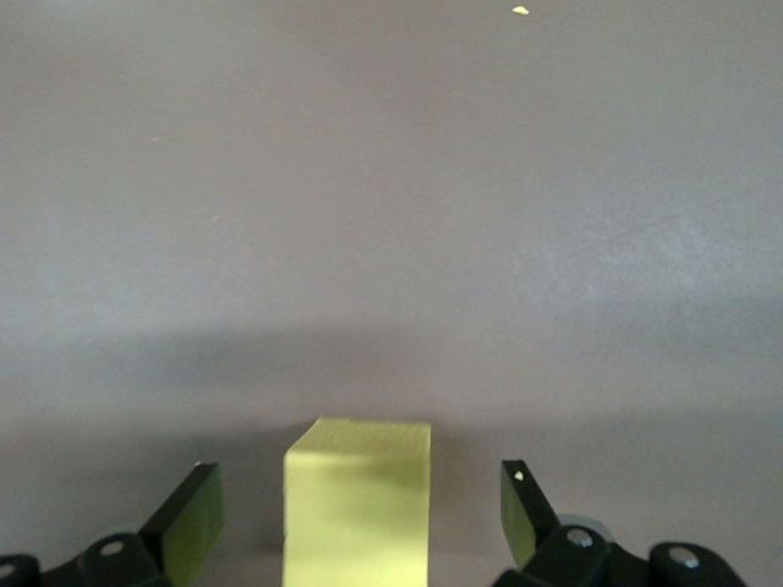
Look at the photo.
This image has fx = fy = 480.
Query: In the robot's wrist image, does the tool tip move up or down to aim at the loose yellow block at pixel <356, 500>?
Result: Needs to go down.
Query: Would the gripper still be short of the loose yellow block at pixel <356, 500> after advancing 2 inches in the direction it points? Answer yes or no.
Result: no
